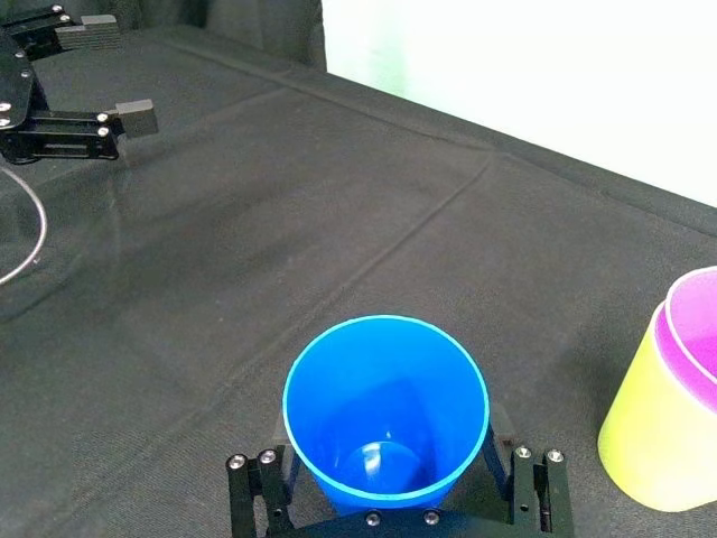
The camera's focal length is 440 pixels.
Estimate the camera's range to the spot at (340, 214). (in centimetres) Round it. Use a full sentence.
The spot at (340, 214) has a depth from the camera of 34 centimetres.
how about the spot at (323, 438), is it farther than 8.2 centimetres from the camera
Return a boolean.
True
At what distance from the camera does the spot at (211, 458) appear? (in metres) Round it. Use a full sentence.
The z-distance from the camera to the spot at (211, 458) is 0.21 metres.
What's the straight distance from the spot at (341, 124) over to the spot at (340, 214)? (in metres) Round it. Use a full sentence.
The spot at (341, 124) and the spot at (340, 214) sit about 0.14 metres from each other.
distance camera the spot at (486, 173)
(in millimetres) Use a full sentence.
Looking through the camera, the spot at (486, 173) is about 367 millimetres away.
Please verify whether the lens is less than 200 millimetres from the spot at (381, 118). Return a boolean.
False
